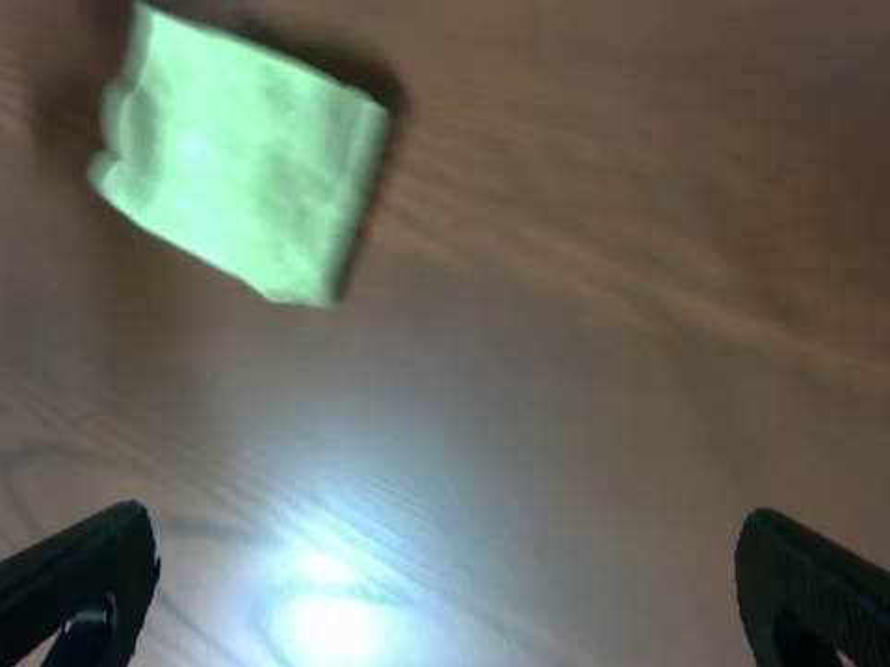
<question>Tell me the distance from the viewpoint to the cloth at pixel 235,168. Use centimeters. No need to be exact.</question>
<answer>about 33 centimeters</answer>
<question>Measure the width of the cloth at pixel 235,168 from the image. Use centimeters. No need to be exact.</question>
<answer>about 12 centimeters</answer>
